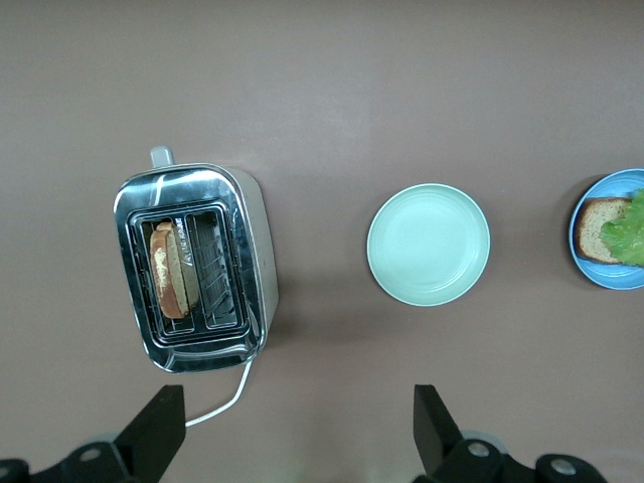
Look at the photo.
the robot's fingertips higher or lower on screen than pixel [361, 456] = higher
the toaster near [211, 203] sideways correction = left: 5in
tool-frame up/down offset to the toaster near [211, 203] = up: 3in
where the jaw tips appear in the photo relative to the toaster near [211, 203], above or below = below
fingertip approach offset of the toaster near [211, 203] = 11in
